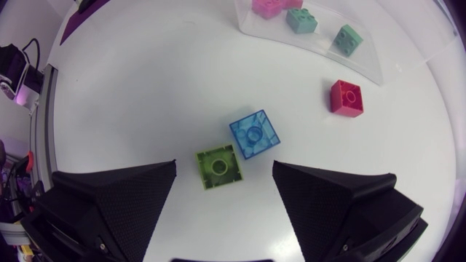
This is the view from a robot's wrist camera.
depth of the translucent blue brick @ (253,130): 0.132 m
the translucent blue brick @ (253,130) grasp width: 0.031 m
